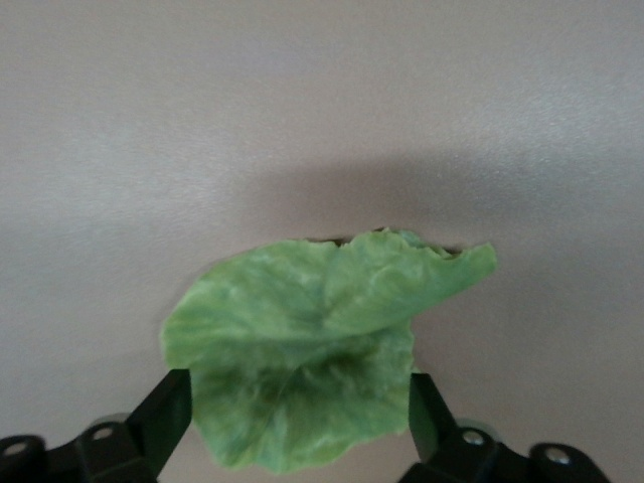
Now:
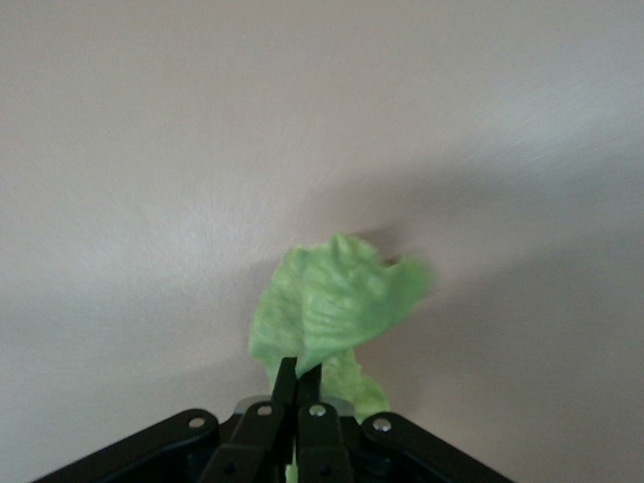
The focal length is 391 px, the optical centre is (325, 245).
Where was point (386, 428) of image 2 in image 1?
on the gripper
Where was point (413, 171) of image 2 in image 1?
[501, 99]
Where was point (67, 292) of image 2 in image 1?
[50, 181]
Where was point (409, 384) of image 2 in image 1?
[450, 345]
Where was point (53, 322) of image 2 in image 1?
[26, 217]
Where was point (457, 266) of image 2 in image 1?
[529, 219]
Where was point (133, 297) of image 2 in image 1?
[136, 199]
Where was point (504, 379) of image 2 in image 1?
[553, 352]
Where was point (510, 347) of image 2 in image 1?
[567, 318]
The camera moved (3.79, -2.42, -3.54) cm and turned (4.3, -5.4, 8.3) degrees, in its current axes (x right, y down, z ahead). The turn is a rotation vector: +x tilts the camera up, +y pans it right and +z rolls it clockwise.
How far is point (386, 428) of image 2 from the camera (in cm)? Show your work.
Same point in image 1: it moves with the camera, so can't triangulate
Estimated depth ~ 10.8 cm
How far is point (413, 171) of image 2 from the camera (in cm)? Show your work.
Same point in image 1: (501, 99)
Lens distortion: small
Without the rotation = (501, 99) rotated by (-4.3, 5.4, -8.3) degrees = (520, 99)
Shift in x = 520 - 413 = 107 px
Pixels from centre = 520 - 325 = 195 px
Depth = (focal length * move right - pixels from centre * move ahead) / shift = (391 * 3.79 - 195 * (-3.54)) / 107 = (1481.89 - (-690.3)) / 107 = 2172.19 / 107 = 20.3 cm
